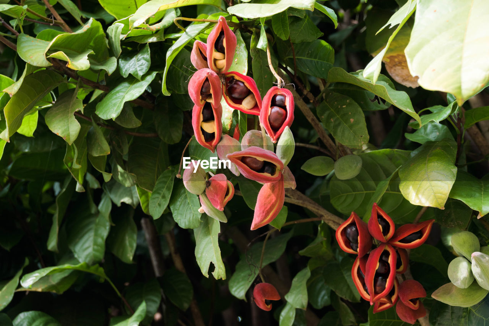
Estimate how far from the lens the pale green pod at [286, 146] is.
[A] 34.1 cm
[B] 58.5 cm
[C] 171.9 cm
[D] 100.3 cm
B
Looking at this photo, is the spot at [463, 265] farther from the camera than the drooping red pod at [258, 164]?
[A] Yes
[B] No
A
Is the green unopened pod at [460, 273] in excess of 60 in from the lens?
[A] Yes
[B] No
B
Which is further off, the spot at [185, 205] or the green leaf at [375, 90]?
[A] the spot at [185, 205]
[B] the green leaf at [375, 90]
A
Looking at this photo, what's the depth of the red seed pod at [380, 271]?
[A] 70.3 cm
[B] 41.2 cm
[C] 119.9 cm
A
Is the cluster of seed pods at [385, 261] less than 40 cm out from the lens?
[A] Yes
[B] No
B
